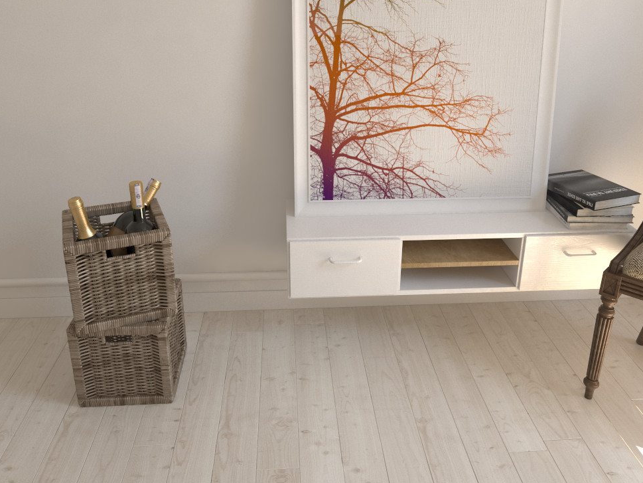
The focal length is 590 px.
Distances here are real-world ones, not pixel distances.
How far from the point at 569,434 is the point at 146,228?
1309mm

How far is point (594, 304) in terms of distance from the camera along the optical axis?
2.30 metres

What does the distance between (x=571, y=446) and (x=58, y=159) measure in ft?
5.92

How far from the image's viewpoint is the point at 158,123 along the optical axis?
1939 mm

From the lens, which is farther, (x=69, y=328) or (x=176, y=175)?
(x=176, y=175)

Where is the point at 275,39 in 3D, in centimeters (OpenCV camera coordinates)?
(-15, -65, 184)

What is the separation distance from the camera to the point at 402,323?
7.16 feet

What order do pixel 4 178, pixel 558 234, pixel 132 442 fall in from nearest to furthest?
pixel 132 442, pixel 558 234, pixel 4 178

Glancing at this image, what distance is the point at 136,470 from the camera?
62.2 inches

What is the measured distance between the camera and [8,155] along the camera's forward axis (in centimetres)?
195

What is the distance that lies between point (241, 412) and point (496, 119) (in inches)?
47.6

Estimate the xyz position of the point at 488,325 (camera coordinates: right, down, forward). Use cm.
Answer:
(61, 30, 217)

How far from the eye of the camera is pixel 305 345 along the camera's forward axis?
6.76 ft

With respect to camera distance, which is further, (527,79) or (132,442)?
(527,79)

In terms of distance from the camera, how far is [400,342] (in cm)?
208

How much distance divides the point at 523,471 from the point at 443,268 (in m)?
0.68

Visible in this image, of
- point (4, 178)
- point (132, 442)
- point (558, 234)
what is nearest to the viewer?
point (132, 442)

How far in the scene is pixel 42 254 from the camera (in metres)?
2.12

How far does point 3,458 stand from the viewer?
5.29ft

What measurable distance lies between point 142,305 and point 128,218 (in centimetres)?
26

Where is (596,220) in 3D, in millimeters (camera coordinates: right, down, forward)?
(872, -68, 1851)

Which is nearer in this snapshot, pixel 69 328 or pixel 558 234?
pixel 69 328

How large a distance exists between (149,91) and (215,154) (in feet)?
0.98
